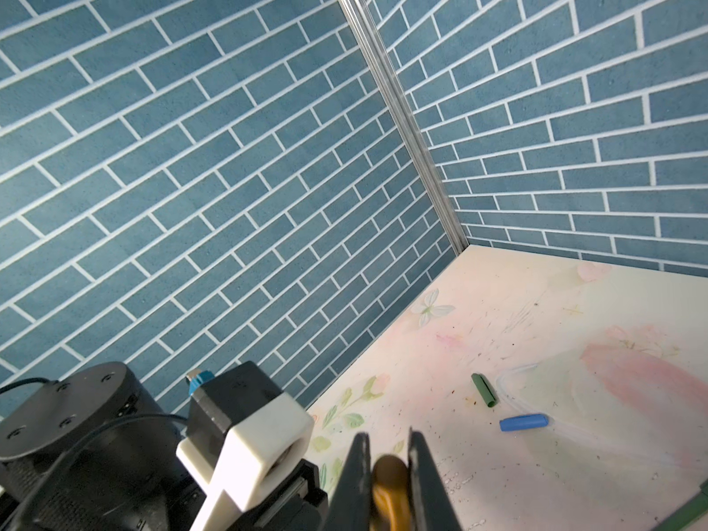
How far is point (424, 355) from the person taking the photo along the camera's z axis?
1.868 ft

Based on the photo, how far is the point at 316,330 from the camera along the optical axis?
0.70m

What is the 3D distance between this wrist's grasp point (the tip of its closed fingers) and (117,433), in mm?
137

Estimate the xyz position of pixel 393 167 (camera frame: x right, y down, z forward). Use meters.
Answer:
(0.099, -0.217, 0.719)

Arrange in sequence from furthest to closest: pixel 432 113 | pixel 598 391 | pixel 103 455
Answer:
pixel 432 113 → pixel 598 391 → pixel 103 455

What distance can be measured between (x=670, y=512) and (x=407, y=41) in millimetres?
727

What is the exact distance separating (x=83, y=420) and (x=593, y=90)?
1.862ft

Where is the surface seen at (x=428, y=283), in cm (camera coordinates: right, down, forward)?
(21.0, 5.0, 81.1)

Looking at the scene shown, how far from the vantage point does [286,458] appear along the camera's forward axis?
0.12 m

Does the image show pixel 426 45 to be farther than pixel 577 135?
Yes

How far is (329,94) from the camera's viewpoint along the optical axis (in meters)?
0.64

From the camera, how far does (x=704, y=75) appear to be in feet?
0.93

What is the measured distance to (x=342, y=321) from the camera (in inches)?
28.42

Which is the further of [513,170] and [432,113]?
[432,113]

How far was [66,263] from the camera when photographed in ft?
1.69

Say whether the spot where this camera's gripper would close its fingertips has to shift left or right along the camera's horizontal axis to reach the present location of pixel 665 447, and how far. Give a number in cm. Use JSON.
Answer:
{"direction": "right", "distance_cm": 31.8}

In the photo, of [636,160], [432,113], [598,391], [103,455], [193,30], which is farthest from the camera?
[432,113]

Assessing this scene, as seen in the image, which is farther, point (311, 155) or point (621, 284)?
point (311, 155)

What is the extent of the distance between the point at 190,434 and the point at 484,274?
0.63 meters

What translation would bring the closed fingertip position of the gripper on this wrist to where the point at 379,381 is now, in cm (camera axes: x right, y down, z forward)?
(4.6, 16.5, 49.9)

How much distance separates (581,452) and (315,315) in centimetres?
52.4

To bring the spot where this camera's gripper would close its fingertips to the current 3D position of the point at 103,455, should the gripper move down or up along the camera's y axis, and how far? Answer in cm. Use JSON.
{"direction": "down", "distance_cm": 2.8}

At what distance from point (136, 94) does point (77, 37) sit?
83 millimetres

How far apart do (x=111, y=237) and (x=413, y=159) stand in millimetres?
609

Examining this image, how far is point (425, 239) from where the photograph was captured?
786mm

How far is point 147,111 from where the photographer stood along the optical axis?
52.7 cm

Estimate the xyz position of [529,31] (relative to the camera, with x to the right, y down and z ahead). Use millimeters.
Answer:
(241, -298, 396)
